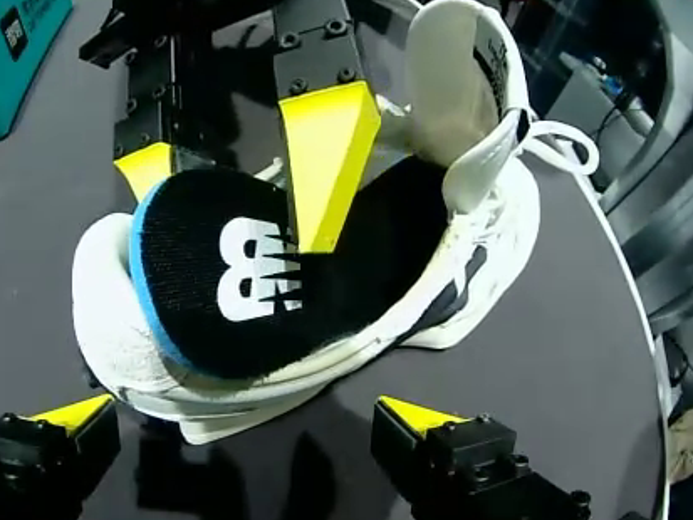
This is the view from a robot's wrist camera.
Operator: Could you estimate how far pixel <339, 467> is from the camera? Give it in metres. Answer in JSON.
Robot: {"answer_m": 0.166}
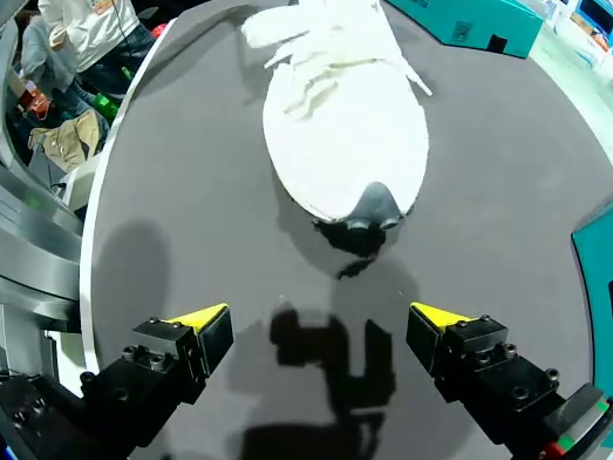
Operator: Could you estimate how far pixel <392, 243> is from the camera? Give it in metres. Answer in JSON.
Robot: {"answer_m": 0.209}
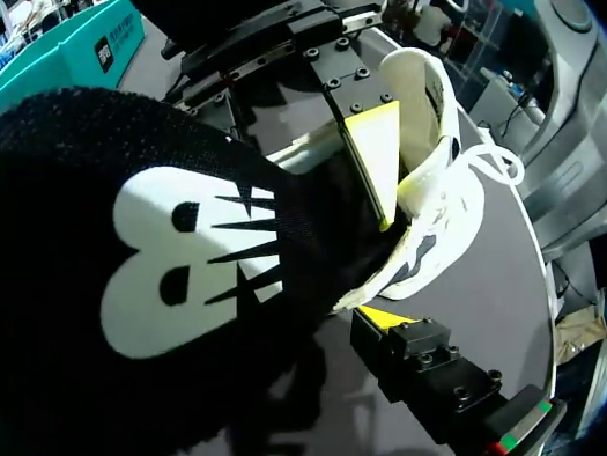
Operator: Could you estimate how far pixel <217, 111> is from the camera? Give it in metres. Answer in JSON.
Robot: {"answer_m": 0.101}
